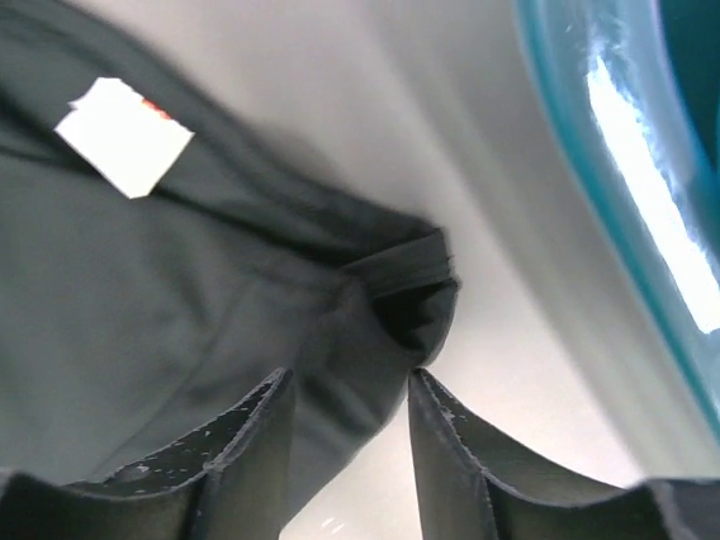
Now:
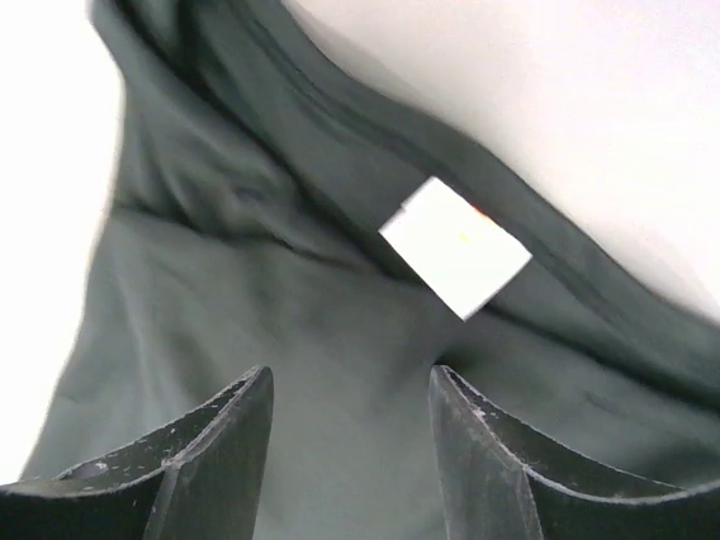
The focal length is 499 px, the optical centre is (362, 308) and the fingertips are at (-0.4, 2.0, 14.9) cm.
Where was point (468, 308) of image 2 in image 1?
[140, 192]
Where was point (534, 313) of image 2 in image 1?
[196, 194]
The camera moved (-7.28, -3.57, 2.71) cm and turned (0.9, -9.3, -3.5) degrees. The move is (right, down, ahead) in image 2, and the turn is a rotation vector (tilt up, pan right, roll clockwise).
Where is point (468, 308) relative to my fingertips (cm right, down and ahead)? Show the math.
Same point in image 1: (140, 192)
Lens distortion: small
Without the rotation = (140, 192) rotated by (-0.9, 9.3, 3.5) degrees = (238, 196)
Shift in x = 238 - 468 = -230 px
Pixels from centre = 238 - 362 = -124 px
Depth = (focal length · move right - pixels from centre · move ahead) / shift = (499 · (-7.28) - (-124) · 2.71) / (-230) = (-3632.72 - (-336.04)) / (-230) = -3296.68 / (-230) = 14.3 cm
Right of the camera = (x - centre x) · depth / focal length = (468 - 362) · 14.3 / 499 = 3.0 cm
Down from the camera = (y - centre y) · depth / focal length = (308 - 308) · 14.3 / 499 = 0.0 cm
From the fingertips = (right, down, depth) - fingertips = (3.0, 0.0, 14.3) - (-0.4, 2.0, 14.9) = (3.4, -2.0, -0.6) cm
Between the fingers? no
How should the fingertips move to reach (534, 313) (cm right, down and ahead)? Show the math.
Same point in image 1: (196, 194)
Lens distortion: small
Without the rotation = (196, 194) rotated by (-0.9, 9.3, 3.5) degrees = (289, 199)
Shift in x = 289 - 534 = -245 px
Pixels from centre = 289 - 362 = -73 px
Depth = (focal length · move right - pixels from centre · move ahead) / shift = (499 · (-7.28) - (-73) · 2.71) / (-245) = (-3632.72 - (-197.83)) / (-245) = -3434.89 / (-245) = 14.0 cm
Right of the camera = (x - centre x) · depth / focal length = (534 - 362) · 14.0 / 499 = 4.8 cm
Down from the camera = (y - centre y) · depth / focal length = (313 - 308) · 14.0 / 499 = 0.1 cm
From the fingertips = (right, down, depth) - fingertips = (4.8, 0.1, 14.0) - (-0.4, 2.0, 14.9) = (5.2, -1.9, -0.9) cm
Between the fingers? no
